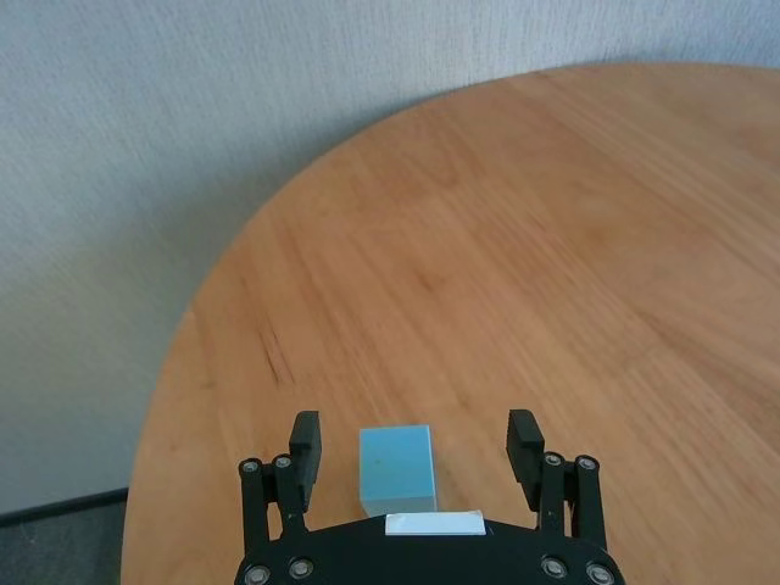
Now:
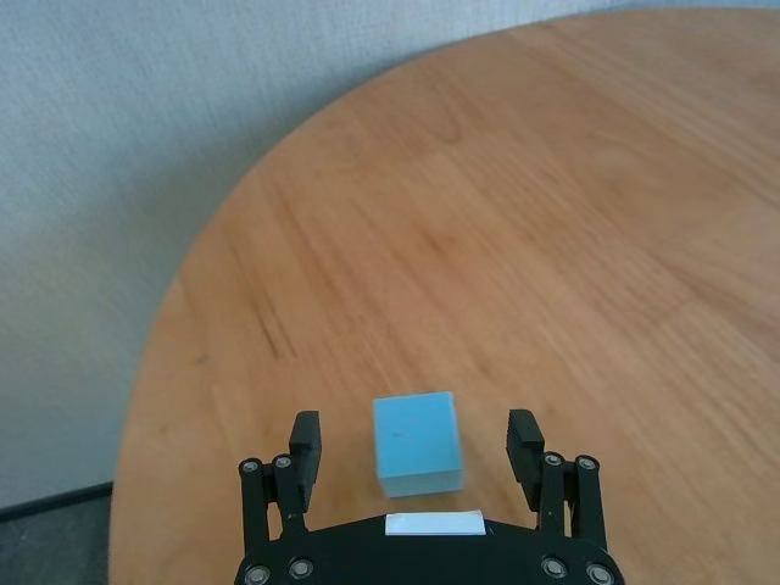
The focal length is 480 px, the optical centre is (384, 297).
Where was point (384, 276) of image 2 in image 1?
[379, 312]
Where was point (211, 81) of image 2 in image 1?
[229, 120]
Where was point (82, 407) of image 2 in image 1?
[95, 416]
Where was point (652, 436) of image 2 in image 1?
[613, 472]
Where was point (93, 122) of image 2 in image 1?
[120, 156]
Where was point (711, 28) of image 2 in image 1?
[696, 84]
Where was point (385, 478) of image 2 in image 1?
[368, 500]
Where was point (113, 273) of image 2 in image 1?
[132, 292]
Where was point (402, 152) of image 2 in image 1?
[402, 195]
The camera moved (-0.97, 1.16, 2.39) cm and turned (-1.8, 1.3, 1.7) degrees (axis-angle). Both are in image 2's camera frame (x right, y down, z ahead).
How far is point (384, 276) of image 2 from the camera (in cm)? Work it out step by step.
In image 1: (379, 312)
Lens distortion: small
With the camera's turn undone = (379, 312) rotated by (1.8, -1.3, -1.7) degrees = (368, 297)
Parallax in y = 297 - 276 = 21 px
Pixels from centre = 297 - 297 = 0 px
Depth = (focal length × move down - pixels from centre × move ahead) / parallax = (480 × 1.16 - 0 × 2.39) / 21 = (556.8 - 0) / 21 = 556.8 / 21 = 26.5 cm
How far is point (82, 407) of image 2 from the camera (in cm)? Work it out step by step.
In image 1: (95, 416)
Lens distortion: small
With the camera's turn undone = (95, 416) rotated by (1.8, -1.3, -1.7) degrees = (86, 410)
Parallax in x = 86 - 82 = 4 px, too small to triangulate
Estimated depth ≈ 72.4 cm
